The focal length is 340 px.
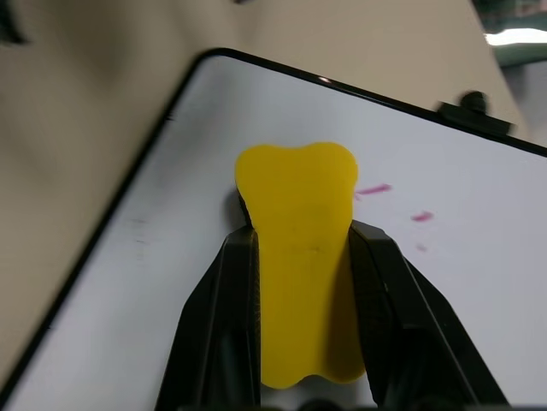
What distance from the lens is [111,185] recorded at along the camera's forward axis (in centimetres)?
11.5

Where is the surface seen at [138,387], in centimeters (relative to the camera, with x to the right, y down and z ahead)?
(-3.6, 5.0, 9.2)

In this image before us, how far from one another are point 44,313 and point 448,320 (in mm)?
107

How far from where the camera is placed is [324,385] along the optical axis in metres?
0.091

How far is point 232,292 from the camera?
0.222ft

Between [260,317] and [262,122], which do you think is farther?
[262,122]

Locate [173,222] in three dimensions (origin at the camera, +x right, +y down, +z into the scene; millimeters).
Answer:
(-31, 5, 110)

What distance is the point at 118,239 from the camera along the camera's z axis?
106 mm

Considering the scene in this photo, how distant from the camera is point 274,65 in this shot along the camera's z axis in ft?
0.452

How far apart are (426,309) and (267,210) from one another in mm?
49

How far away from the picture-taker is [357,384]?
0.302 feet

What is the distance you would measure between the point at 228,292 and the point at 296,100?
0.089 m

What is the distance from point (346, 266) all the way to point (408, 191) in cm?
4.7

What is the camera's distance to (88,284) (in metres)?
0.101

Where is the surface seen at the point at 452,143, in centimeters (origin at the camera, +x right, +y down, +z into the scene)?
(7.1, -2.4, 13.0)

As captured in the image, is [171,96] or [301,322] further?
[171,96]

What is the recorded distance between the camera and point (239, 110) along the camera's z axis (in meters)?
0.128

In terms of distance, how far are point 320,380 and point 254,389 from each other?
0.102ft

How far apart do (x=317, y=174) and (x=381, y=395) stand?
5.9cm

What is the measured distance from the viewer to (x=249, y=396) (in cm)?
6.6
